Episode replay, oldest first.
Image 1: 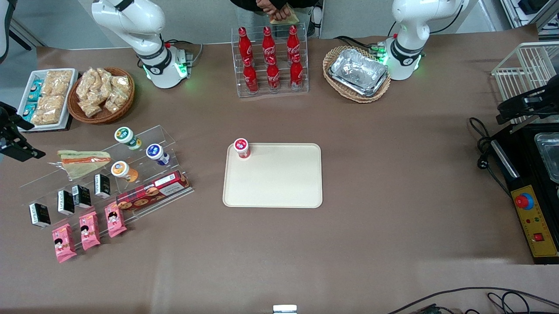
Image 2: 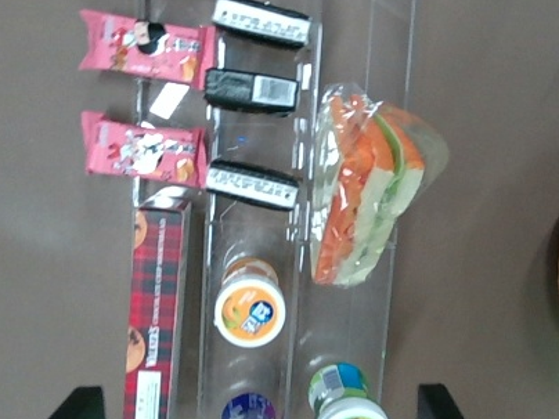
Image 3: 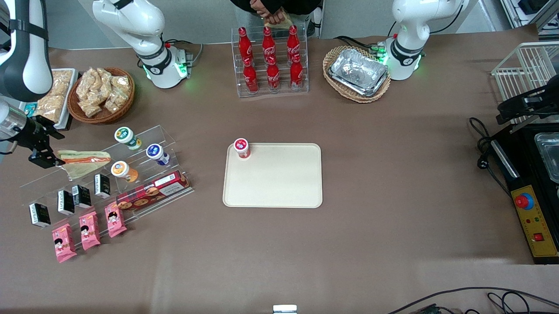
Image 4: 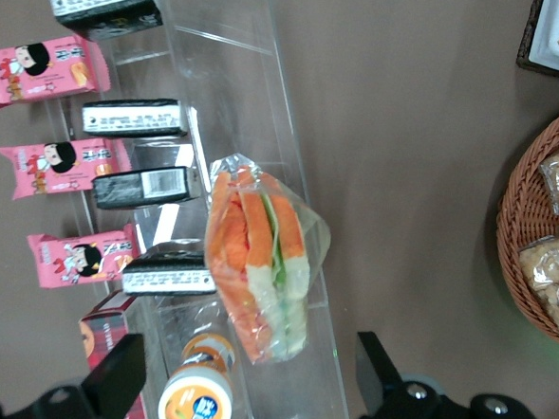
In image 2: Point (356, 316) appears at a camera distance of 23.3 inches.
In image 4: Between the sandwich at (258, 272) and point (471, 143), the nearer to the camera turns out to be the sandwich at (258, 272).
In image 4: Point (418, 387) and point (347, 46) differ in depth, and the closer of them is point (418, 387).
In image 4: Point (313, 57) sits 16.3 inches from the camera.
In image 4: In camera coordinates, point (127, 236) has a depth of 14.3 inches.
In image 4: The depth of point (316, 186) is 16.9 inches.
